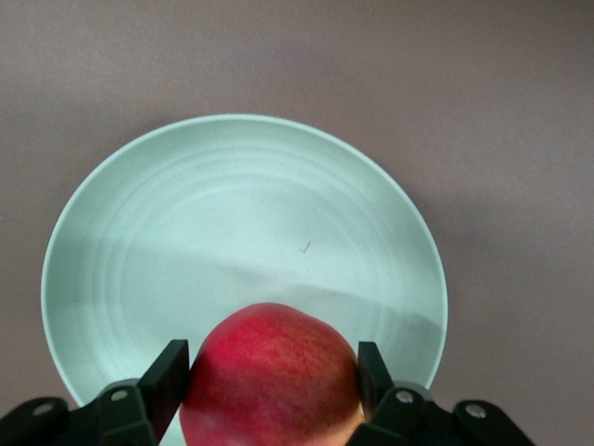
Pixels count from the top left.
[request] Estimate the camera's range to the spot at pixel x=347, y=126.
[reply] about 0.199 meters
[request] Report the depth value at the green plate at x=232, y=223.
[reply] about 0.210 meters
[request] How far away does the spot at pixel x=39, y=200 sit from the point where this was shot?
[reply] about 0.211 meters
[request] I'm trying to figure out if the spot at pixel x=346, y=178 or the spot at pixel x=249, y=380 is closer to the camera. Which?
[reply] the spot at pixel x=249, y=380
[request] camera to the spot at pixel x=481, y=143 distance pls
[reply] about 0.200 meters
